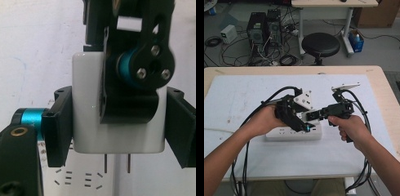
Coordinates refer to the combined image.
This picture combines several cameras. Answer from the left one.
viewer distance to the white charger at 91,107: 9.2 cm
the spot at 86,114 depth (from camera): 9.2 cm
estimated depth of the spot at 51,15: 35.3 cm
